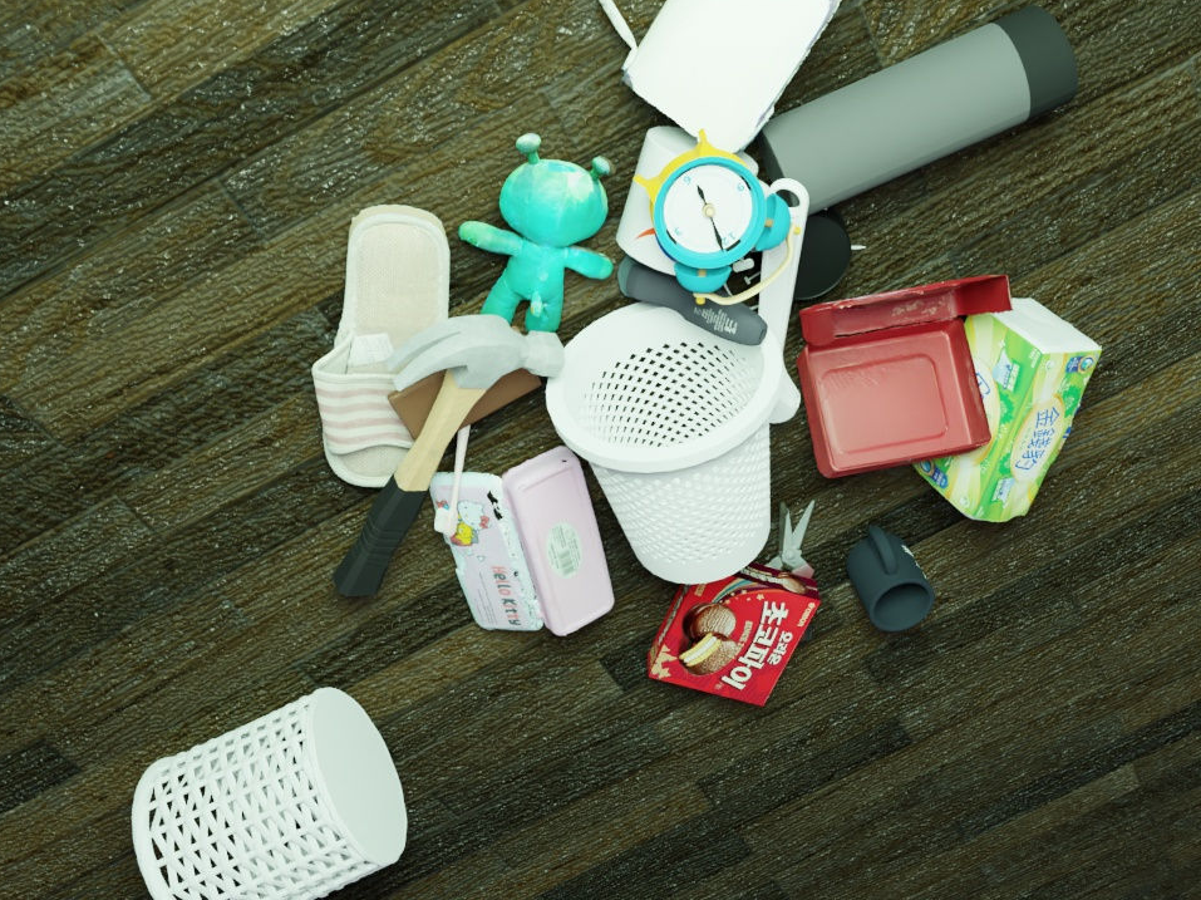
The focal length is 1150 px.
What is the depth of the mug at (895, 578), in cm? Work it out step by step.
Opposite edges: (868, 527), (923, 619)
Actual size across the line of sight ≈ 11.2 cm
Size in the image = √((923 - 868)² + (619 - 527)²) = 107 px
Depth = focal length × actual size / size in the image = 1150 × 11.2 / 107 = 120.4 cm
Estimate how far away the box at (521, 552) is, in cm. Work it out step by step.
Opposite edges: (521, 463), (563, 636)
Actual size across the line of sight ≈ 17.0 cm
Size in the image = √((563 - 521)² + (636 - 463)²) = 178 px
Depth = focal length × actual size / size in the image = 1150 × 17.0 / 178 = 109.8 cm
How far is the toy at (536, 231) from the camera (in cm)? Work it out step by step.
Opposite edges: (535, 134), (535, 331)
Actual size across the line of sight ≈ 15.9 cm
Size in the image = 331 - 134 = 197 px
Depth = focal length × actual size / size in the image = 1150 × 15.9 / 197 = 92.8 cm
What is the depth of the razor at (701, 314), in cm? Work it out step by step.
Opposite edges: (616, 273), (765, 334)
Actual size across the line of sight ≈ 13.4 cm
Size in the image = √((765 - 616)² + (334 - 273)²) = 161 px
Depth = focal length × actual size / size in the image = 1150 × 13.4 / 161 = 95.7 cm
